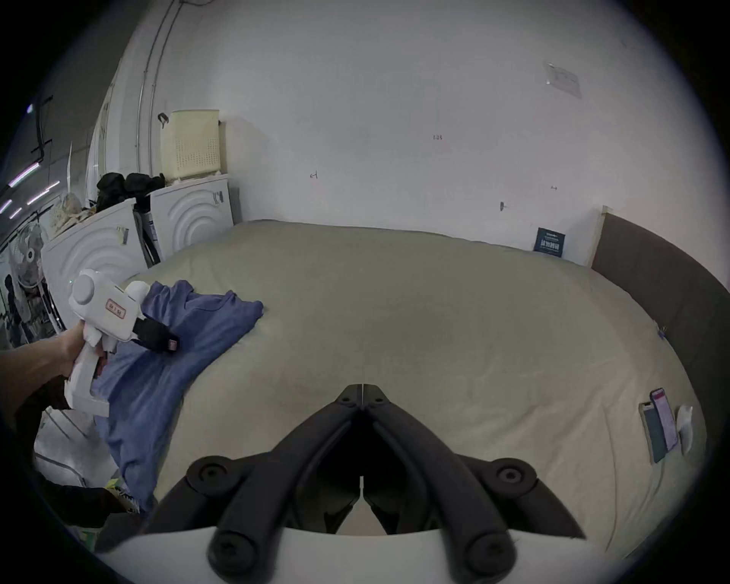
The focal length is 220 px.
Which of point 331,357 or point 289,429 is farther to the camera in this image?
point 331,357

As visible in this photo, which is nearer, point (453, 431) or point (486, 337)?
point (453, 431)

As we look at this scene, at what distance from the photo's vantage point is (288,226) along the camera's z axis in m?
1.03

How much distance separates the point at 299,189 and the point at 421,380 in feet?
3.92

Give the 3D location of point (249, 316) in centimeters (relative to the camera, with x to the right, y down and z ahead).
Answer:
(-21.9, 4.5, 37.1)

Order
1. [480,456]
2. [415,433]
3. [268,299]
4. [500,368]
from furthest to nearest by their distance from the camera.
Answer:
[268,299]
[500,368]
[480,456]
[415,433]

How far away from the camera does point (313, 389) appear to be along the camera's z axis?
0.26 metres

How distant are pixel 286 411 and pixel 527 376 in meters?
0.35

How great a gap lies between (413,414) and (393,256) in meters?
0.51

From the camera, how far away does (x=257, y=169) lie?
1123mm

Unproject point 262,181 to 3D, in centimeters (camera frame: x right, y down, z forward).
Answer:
(-64.8, -70.6, 115.6)

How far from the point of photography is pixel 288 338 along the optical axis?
1.110ft

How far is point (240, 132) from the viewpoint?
102.2 centimetres

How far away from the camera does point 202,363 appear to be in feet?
0.89

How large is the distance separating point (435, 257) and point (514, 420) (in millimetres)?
549

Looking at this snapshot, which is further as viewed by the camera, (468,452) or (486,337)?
(486,337)

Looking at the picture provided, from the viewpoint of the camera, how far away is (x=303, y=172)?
106.0cm

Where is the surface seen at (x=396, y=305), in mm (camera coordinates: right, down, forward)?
(64, 25, 432)

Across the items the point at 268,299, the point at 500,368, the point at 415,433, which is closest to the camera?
the point at 415,433

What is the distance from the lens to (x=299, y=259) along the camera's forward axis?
25.02 inches

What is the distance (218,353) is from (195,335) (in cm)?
8.1

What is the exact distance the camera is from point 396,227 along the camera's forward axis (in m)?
1.06

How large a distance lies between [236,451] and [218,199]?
1387 mm
